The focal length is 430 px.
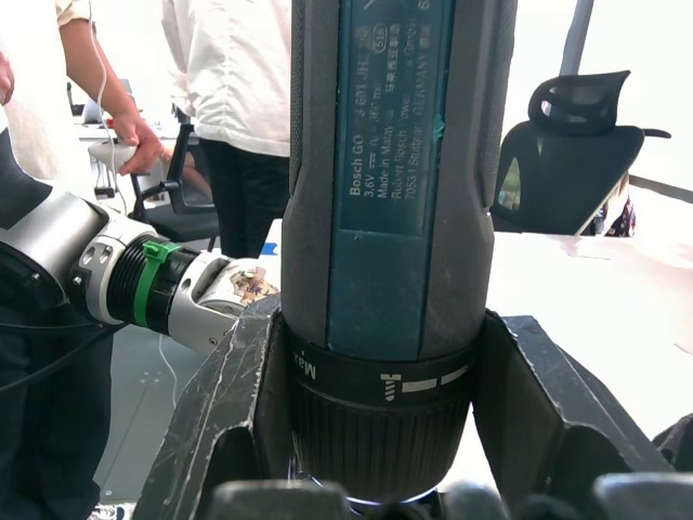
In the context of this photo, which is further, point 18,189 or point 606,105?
point 606,105

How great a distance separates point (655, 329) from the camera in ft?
1.378

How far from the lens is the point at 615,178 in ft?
3.339

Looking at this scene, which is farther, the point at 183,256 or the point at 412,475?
the point at 183,256

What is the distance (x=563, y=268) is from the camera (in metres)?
0.569

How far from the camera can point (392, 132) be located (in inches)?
2.44

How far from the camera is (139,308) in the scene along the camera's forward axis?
23.2 cm

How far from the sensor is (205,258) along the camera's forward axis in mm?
240

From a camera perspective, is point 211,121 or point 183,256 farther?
point 211,121

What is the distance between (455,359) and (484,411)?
0.015 meters

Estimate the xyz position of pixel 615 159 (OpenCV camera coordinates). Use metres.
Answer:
(0.655, -0.239, 1.037)

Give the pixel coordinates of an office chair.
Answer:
[563,152]

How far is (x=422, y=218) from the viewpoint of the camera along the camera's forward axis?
6.5 centimetres

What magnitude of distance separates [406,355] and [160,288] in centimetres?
19.5

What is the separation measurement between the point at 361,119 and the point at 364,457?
0.059 m

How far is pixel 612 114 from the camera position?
3.632ft

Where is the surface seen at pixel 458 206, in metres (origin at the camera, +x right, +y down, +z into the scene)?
(0.017, -0.008, 0.065)

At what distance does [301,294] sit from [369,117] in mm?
31
